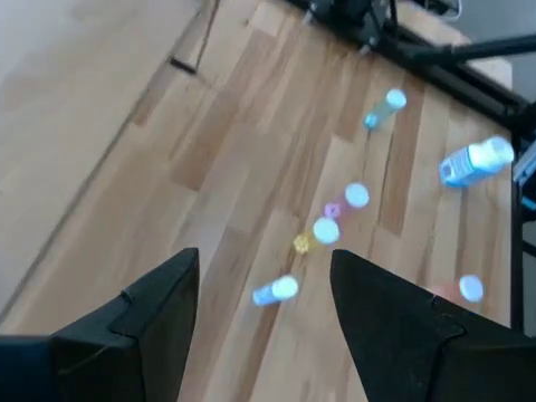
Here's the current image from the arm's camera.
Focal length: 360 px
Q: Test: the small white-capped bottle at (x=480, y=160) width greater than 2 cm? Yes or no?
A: yes
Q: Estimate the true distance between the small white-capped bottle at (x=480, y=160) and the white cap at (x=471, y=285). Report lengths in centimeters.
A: 18.2 cm
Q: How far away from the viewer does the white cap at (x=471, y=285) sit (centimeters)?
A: 40.0 cm
